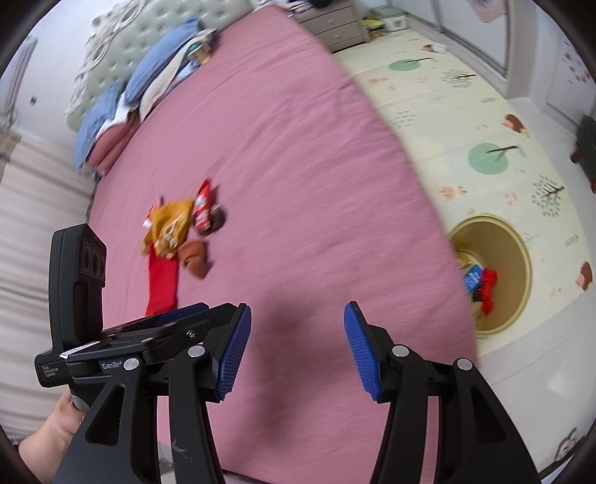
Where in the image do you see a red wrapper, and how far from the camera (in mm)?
(162, 283), 436 mm

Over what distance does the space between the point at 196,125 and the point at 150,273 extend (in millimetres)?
467

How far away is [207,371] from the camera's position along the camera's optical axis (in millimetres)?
72

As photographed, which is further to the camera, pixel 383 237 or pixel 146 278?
pixel 146 278

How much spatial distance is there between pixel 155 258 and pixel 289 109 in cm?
44.5

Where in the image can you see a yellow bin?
[517,275]

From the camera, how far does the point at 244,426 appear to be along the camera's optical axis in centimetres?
28.5

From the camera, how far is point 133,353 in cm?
9.5

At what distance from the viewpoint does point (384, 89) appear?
0.88m

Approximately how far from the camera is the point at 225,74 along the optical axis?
0.64 metres

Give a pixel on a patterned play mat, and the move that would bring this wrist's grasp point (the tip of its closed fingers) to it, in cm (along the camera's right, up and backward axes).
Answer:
(466,112), offset (76.3, 65.7, -54.5)

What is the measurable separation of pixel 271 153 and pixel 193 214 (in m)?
0.20

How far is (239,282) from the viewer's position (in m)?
0.35

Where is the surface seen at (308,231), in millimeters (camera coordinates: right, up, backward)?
(16, 26, -321)

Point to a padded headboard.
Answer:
(112,38)

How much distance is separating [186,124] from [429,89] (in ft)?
3.60

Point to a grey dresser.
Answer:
(336, 25)

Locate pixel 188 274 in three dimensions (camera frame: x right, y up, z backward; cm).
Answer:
(-21.8, -4.8, -42.2)

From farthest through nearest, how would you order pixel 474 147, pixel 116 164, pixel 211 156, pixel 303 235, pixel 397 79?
pixel 116 164
pixel 397 79
pixel 474 147
pixel 211 156
pixel 303 235

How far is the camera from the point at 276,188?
366mm

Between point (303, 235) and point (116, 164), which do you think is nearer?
point (303, 235)

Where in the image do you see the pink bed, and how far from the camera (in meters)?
(298, 149), 0.367 meters

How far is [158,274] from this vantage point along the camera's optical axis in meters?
0.45
